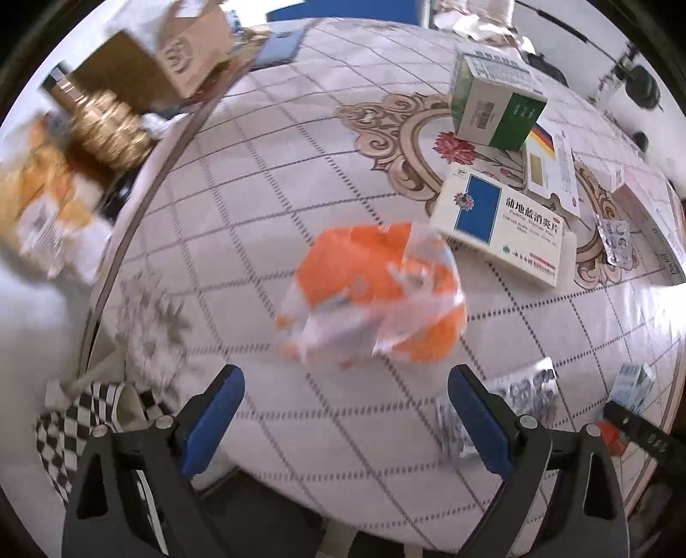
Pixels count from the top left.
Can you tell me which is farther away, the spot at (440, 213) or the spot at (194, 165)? The spot at (194, 165).
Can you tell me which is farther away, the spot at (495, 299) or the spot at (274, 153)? The spot at (274, 153).
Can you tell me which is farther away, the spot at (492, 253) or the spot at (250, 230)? The spot at (250, 230).
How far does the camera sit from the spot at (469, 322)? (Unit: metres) 0.189 meters.
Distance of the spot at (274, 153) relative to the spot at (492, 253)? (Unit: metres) 0.230 meters.
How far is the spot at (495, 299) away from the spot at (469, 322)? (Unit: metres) 0.031 meters.
